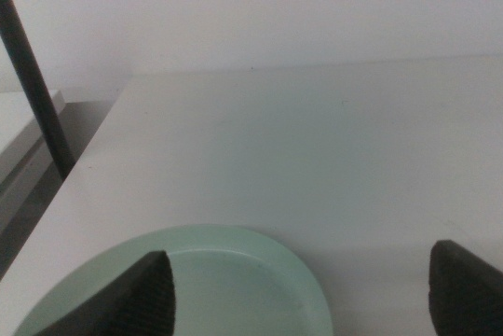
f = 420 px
In the left-right direction, how far is the dark pole from the fingers? Spell it out.
Answer: twenty-four centimetres left
If the hand keeps moving straight where it points, how far until the fingertips are level with the dark pole? Spell it out.
Answer: twenty-eight centimetres
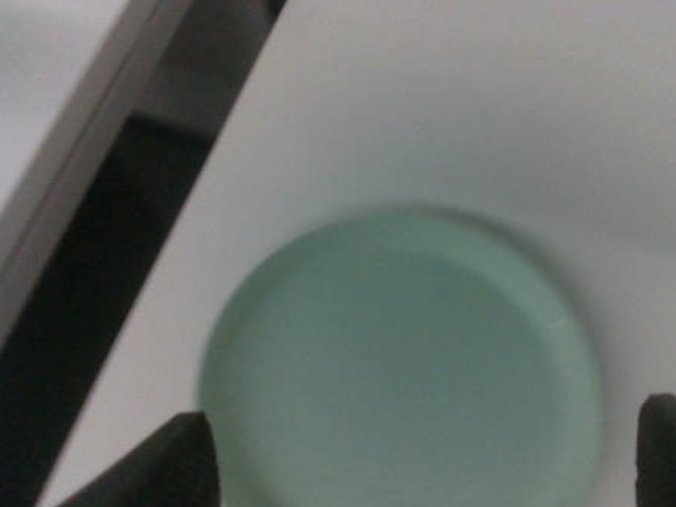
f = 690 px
In the left-right direction, how far is the mint green bowl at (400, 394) from the fingers? Spell it out.
Answer: one centimetre left
If the hand keeps moving straight where it points, how far until the fingertips are level with the mint green bowl? Spell it out.
Answer: nineteen centimetres
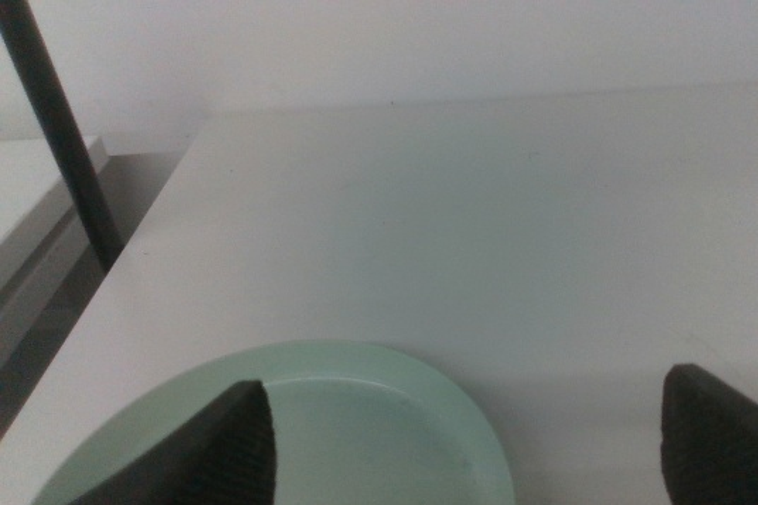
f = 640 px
In the left-right direction, how far is the dark pole from the fingers? Spell it out.
Answer: twenty-four centimetres left
If the hand keeps moving straight where it points, how far until the fingertips are level with the dark pole? Spell it out.
Answer: twenty-eight centimetres
